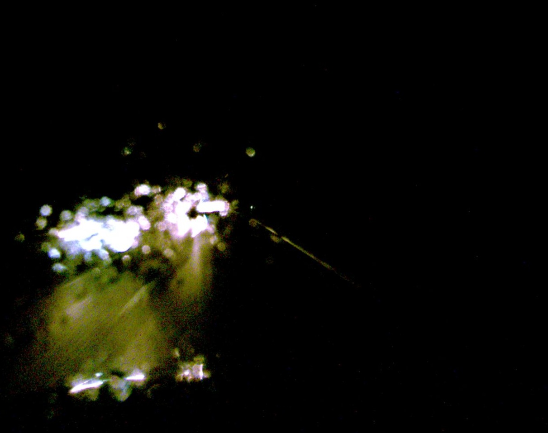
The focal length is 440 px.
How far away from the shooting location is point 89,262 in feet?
37.0

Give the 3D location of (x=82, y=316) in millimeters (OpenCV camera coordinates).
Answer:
(-2601, 1355, 5801)

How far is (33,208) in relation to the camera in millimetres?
39922

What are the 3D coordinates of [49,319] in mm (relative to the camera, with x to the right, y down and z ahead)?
(-2969, 1354, 5609)

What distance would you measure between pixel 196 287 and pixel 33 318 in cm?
272

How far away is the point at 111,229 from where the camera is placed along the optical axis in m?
11.5

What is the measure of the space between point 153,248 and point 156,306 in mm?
5564

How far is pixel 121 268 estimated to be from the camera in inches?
456

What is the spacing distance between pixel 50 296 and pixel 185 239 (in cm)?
1078

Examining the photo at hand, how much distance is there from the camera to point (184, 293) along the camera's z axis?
7.20 metres

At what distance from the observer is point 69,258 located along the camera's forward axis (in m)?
11.3

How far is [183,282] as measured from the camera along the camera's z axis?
26.4ft

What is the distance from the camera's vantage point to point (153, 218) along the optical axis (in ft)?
38.8

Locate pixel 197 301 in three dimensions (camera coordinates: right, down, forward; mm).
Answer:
(-1189, 1308, 6804)

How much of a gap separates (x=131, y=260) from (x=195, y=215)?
28342mm

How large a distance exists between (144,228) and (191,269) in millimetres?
3103

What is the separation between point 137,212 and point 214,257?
2443 millimetres

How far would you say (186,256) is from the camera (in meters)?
11.8
